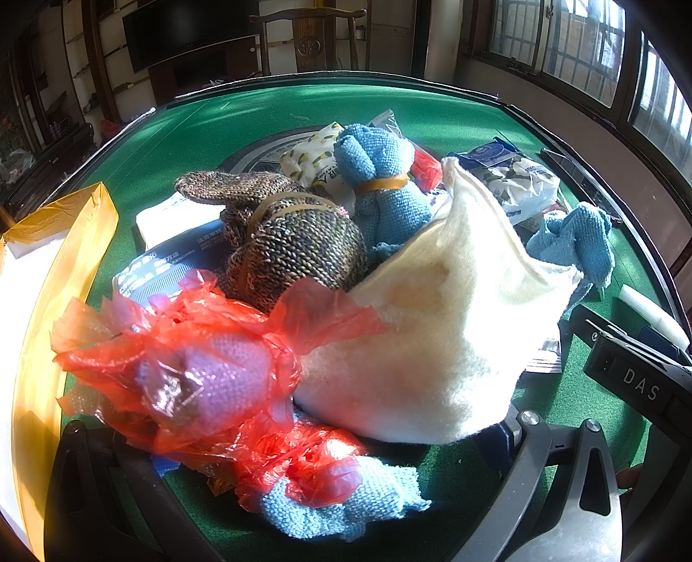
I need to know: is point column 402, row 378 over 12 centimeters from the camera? No
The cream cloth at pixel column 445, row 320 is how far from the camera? 6.3 centimeters
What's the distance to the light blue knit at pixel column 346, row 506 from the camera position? 5.1 centimeters
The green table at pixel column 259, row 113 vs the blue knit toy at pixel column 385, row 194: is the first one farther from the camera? Yes
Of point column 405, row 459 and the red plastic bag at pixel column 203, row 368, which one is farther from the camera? Point column 405, row 459
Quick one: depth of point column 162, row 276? 11.0 centimeters
